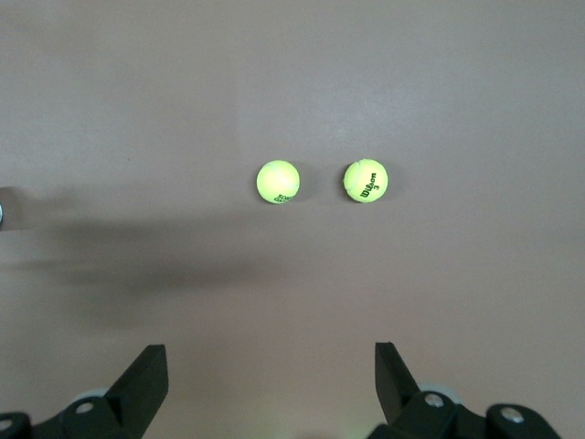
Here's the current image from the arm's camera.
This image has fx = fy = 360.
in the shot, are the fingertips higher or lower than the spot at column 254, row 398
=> Higher.
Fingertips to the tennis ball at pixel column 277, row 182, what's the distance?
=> Roughly 0.388 m.
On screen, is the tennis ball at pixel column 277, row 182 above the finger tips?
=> Yes.
